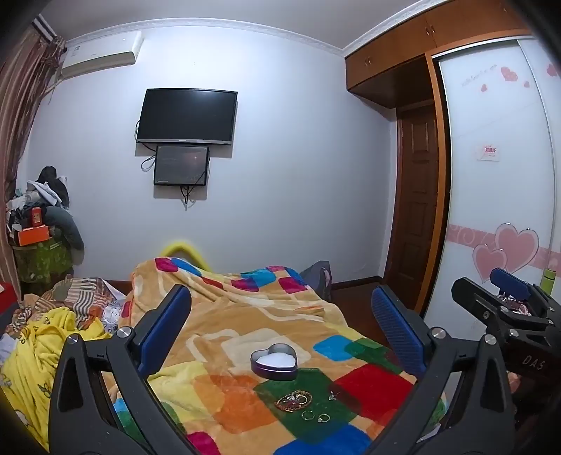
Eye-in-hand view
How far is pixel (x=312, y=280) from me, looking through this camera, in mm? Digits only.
1694
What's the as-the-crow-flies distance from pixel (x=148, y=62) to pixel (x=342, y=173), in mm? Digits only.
2030
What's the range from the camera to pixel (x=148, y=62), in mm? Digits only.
1130
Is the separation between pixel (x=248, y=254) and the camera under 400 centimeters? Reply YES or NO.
YES
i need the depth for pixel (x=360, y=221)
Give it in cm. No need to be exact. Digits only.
208
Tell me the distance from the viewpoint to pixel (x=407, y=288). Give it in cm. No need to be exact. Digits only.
187
